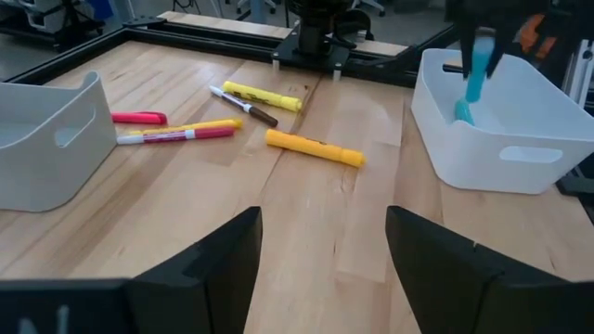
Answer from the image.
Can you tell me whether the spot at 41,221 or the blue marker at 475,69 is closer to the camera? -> Of the spot at 41,221 and the blue marker at 475,69, the one in front from the camera's view is the spot at 41,221.
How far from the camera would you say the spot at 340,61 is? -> The spot at 340,61 sits 0.50 m from the camera.
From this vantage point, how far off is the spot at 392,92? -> Looking through the camera, the spot at 392,92 is about 0.48 m away.
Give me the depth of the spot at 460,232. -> The z-distance from the camera to the spot at 460,232 is 0.29 m.
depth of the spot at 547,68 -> The spot at 547,68 is at a depth of 0.42 m.
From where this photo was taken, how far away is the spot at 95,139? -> In camera coordinates, the spot at 95,139 has a depth of 0.31 m.
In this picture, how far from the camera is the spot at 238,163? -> The estimated depth of the spot at 238,163 from the camera is 0.34 m.
